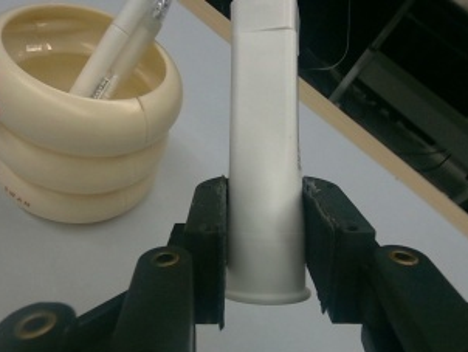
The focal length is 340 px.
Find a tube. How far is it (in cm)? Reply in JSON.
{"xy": [264, 146], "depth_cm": 8.7}
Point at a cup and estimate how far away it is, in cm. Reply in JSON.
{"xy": [72, 117], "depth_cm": 14.6}
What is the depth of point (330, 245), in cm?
6.7
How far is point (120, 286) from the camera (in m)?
0.20
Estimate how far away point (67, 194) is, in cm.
18.5
